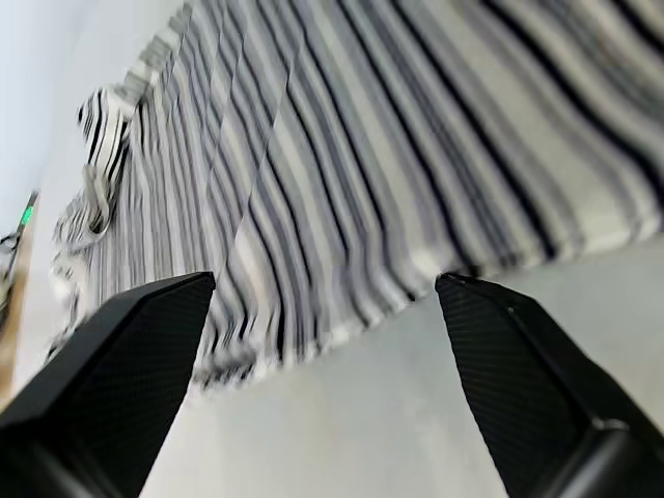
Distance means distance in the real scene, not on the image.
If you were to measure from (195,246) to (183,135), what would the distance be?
0.343ft

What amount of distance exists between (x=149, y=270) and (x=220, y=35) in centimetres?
18.7

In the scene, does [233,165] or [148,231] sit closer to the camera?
[233,165]

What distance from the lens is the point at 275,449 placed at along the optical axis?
0.164m

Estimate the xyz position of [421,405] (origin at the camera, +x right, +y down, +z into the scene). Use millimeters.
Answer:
(35, 55, 125)

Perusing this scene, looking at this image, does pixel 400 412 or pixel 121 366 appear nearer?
pixel 121 366

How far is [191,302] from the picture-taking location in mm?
84

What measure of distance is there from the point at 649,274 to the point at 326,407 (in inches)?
5.13

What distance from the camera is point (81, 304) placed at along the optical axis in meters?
0.301

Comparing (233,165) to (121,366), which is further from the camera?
(233,165)

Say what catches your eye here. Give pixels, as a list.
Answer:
- striped hem (415, 206)

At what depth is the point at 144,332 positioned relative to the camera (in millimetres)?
64

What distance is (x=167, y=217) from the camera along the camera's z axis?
250mm

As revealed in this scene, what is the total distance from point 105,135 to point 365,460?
39.7 centimetres

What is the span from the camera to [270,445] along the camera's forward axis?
0.166m

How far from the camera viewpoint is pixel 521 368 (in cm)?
6.0

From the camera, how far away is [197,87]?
25.1cm

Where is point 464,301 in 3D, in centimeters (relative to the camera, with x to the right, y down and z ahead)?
(3.5, 1.0, 8.4)
